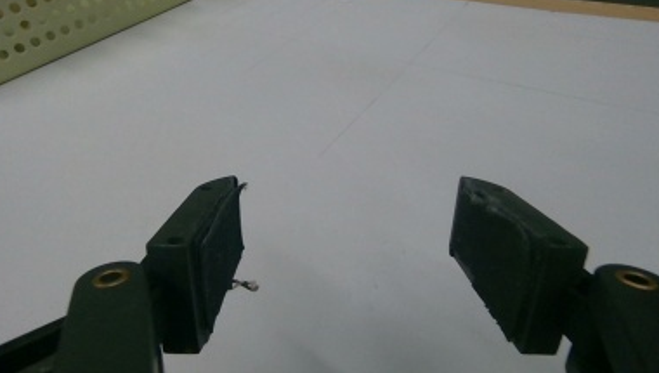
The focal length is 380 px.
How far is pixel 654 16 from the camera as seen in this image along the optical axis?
36.6 centimetres

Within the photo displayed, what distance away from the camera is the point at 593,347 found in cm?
6.4

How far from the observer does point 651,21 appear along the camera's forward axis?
1.079 feet

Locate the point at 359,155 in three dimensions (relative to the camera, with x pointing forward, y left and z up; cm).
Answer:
(23.2, -1.8, 1.9)

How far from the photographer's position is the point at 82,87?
320mm

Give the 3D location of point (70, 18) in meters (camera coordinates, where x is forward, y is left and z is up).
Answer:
(0.359, 0.253, 0.164)

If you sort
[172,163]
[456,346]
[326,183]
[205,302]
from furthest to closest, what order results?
[172,163] > [326,183] > [456,346] > [205,302]

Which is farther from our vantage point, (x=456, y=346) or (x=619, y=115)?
(x=619, y=115)

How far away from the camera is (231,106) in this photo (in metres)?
0.28

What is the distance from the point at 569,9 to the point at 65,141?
0.48m

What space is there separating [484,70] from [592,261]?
176 mm

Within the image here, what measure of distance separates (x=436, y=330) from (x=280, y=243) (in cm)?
8.2

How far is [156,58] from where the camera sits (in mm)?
353

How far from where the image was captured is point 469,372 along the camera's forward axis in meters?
0.14

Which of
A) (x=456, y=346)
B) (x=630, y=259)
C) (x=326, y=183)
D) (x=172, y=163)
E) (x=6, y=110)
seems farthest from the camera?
(x=6, y=110)

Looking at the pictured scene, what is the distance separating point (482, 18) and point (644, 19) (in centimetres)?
14.9

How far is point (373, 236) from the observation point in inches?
7.37

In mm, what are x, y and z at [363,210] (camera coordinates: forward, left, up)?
(200, -18, -13)

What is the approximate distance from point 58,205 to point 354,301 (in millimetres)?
186

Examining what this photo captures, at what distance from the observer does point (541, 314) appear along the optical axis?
74 mm

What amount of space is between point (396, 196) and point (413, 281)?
0.174 feet

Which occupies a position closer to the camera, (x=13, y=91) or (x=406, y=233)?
(x=406, y=233)

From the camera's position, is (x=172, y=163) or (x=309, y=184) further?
(x=172, y=163)
